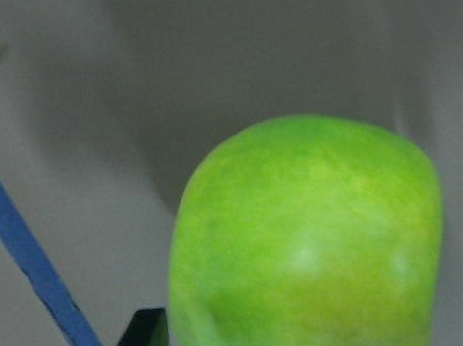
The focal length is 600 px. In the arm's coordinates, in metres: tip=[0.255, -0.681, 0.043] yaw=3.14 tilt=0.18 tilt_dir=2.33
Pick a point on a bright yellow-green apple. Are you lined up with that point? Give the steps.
Bright yellow-green apple: at (307, 243)
Where the gripper would land: (347, 318)
Error right in the picture ≈ -0.010 m
Error up in the picture ≈ 0.021 m
Picture right, in the arm's axes = (cos(yaw), sin(yaw)) = (cos(3.14), sin(3.14)) = (-1.000, 0.002)
Picture up, in the arm's axes = (-sin(yaw), cos(yaw)) = (-0.002, -1.000)
Move = error right × picture right + error up × picture up = -0.010 × (-1.000, 0.002) + 0.021 × (-0.002, -1.000) = (0.010, -0.021) m
Target = tip + move = (0.255, -0.681) + (0.010, -0.021) = (0.265, -0.702) m
Length of the move = √(0.010² + (-0.021)²) = 0.023 m
Lined up (within 0.02 m)? 0.023 ≥ 0.02, so no
